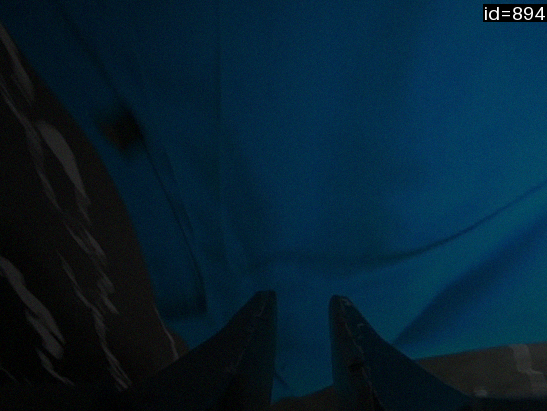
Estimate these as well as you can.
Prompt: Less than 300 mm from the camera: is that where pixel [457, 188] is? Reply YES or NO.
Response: YES

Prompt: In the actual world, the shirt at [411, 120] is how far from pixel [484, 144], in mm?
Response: 25 mm

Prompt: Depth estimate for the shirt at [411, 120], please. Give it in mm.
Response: 173 mm

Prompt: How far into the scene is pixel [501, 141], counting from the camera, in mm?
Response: 165 mm

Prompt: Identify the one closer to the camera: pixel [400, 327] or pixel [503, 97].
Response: pixel [503, 97]

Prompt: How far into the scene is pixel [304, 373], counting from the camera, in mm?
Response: 215 mm

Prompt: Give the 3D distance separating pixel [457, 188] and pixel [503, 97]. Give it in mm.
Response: 33 mm

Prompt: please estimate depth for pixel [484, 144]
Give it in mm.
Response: 167 mm

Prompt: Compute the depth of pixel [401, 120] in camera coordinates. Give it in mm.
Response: 174 mm

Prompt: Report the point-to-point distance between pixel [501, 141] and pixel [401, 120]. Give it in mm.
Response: 33 mm

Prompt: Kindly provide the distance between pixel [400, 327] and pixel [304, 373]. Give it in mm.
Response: 48 mm

